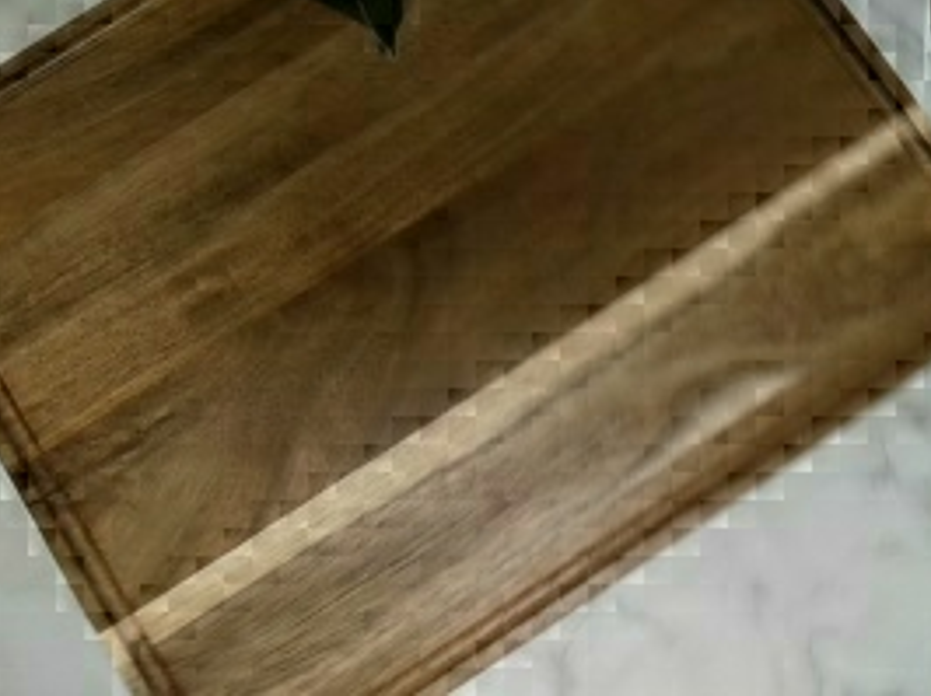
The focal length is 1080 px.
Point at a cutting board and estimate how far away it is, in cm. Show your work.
Position in the image: (400, 320)
Endpoints: (25, 499), (836, 0)
Size in pixels = √((836 − 25)² + (499 − 0)²) = 952 px
Actual size ≈ 39.2 cm
Depth = focal length × actual size ÷ size in pixels = 1080 × 39.2 ÷ 952 = 44.5 cm
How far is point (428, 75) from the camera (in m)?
0.46
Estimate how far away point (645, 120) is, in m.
0.45
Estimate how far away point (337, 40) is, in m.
0.46
